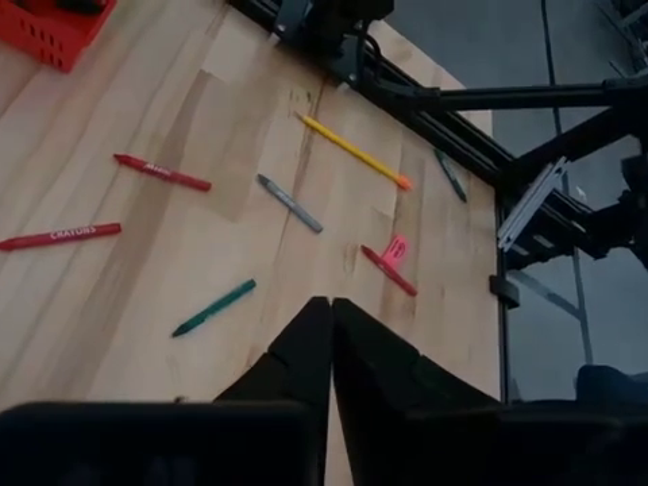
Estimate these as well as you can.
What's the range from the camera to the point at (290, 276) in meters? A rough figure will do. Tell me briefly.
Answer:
It's 0.4 m away.
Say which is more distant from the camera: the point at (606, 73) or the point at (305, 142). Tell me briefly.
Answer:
The point at (606, 73) is the more distant one.
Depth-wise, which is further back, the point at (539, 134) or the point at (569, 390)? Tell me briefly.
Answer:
The point at (539, 134) is further away.
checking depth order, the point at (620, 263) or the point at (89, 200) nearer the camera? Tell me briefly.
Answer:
The point at (89, 200) is closer to the camera.
